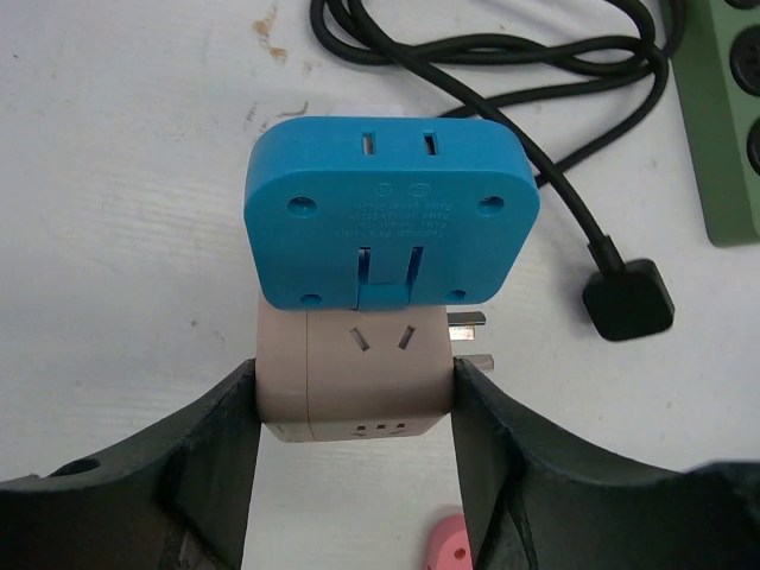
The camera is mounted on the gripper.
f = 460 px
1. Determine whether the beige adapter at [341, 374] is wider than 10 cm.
No
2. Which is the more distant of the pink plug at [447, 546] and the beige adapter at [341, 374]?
The pink plug
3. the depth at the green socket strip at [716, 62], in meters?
0.234 m
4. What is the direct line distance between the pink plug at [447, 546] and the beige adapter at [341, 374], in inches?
5.5 in
